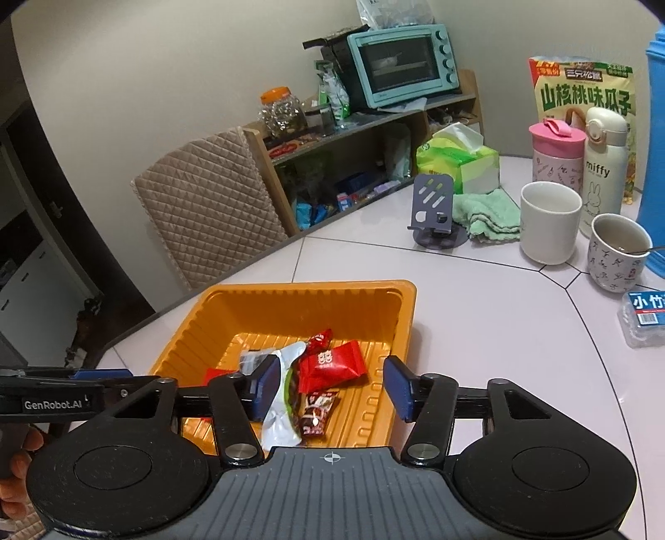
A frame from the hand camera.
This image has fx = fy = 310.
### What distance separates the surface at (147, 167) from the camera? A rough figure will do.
102 cm

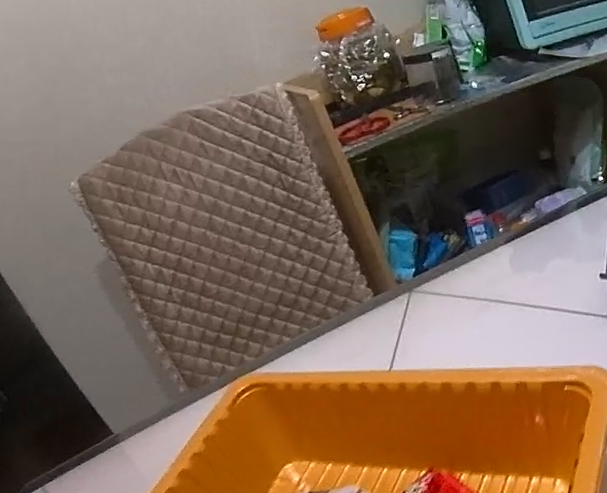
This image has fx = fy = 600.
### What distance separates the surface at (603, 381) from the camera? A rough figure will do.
28 cm

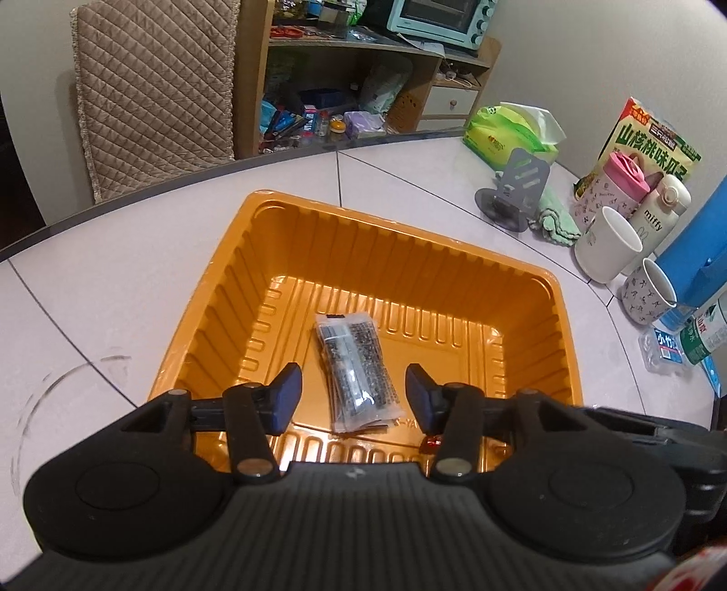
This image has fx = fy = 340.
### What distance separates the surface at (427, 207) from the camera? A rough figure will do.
40 cm

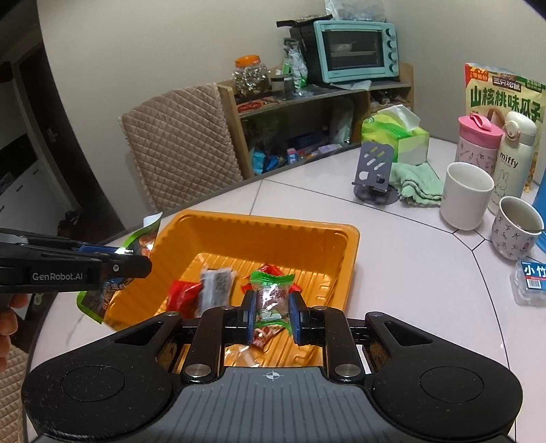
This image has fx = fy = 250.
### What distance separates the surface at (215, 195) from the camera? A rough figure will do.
54 cm

